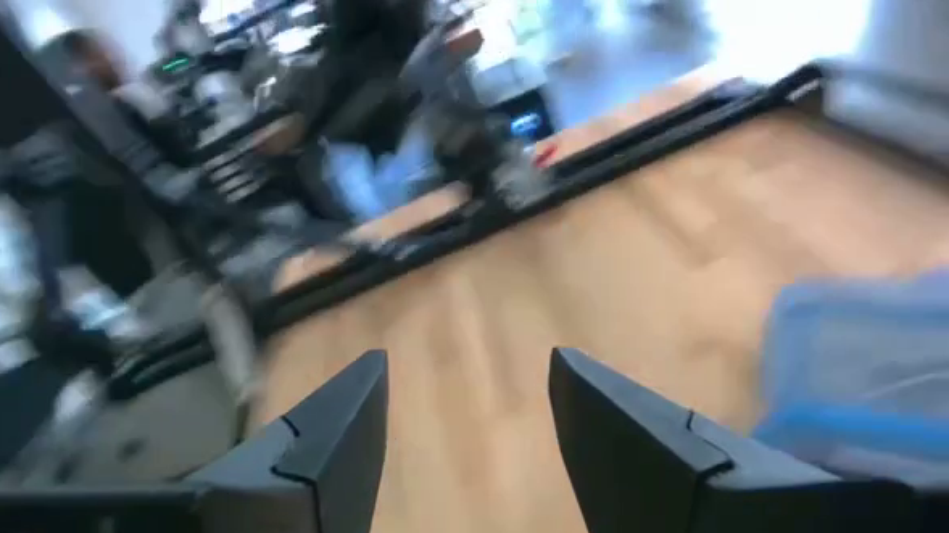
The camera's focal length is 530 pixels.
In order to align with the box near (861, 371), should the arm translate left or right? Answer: Right, no doubt.
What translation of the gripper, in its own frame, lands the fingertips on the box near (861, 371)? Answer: You'd move 310 millimeters right, 139 millimeters down and 247 millimeters forward.
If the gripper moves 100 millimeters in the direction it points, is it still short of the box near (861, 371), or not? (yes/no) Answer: Yes
